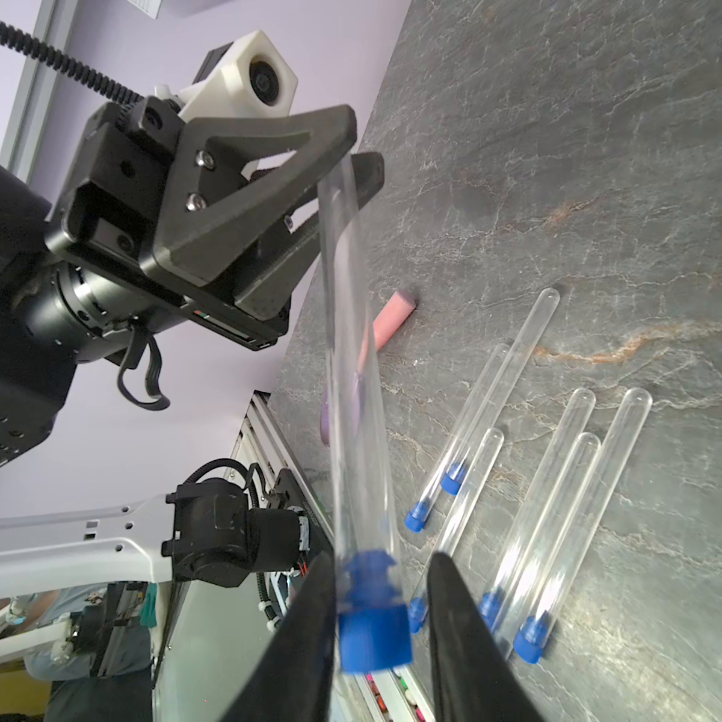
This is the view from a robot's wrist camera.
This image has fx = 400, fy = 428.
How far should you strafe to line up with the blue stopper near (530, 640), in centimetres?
right by 8.7cm

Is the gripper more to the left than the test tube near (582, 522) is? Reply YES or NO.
YES

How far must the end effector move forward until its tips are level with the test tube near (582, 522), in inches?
4.3in

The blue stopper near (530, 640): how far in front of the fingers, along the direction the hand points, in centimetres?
7.9cm

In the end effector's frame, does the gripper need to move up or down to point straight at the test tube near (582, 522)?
down

